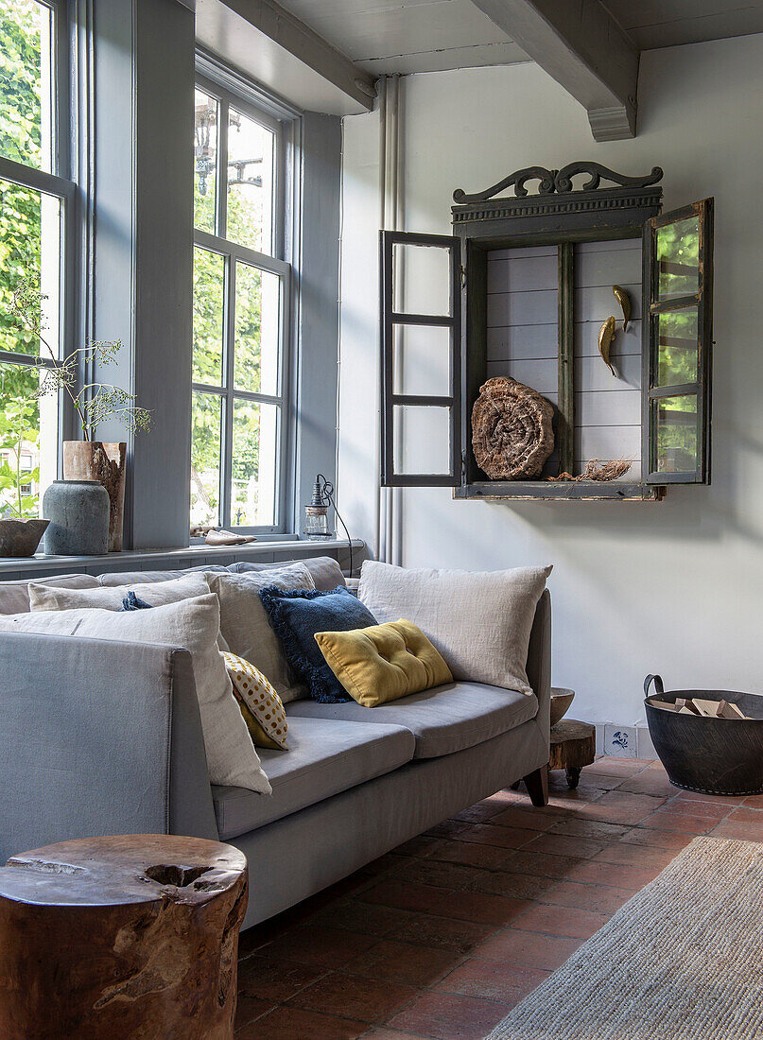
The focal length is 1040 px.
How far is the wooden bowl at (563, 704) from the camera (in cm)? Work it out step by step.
Edges: (554, 687), (552, 727)
Physical span ≈ 16.7 cm
Apparent span = sqrt((554 - 552)^2 + (727 - 687)^2) = 40 px
Distance from the camera = focal length * physical span / apparent span = 1040 * 16.7 / 40 = 434.2 cm
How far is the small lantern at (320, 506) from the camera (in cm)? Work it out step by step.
Edges: (319, 474), (318, 539)
Physical span ≈ 34.9 cm
Apparent span = sqrt((319 - 318)^2 + (539 - 474)^2) = 65 px
Distance from the camera = focal length * physical span / apparent span = 1040 * 34.9 / 65 = 558.4 cm
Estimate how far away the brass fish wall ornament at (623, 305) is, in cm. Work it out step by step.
Edges: (615, 285), (626, 330)
Physical span ≈ 22.4 cm
Apparent span = sqrt((626 - 615)^2 + (330 - 285)^2) = 46 px
Distance from the camera = focal length * physical span / apparent span = 1040 * 22.4 / 46 = 506.4 cm
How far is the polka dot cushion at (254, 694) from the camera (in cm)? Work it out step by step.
Edges: (242, 658), (278, 749)
Physical span ≈ 26.1 cm
Apparent span = sqrt((278 - 242)^2 + (749 - 658)^2) = 98 px
Distance from the camera = focal length * physical span / apparent span = 1040 * 26.1 / 98 = 277.0 cm
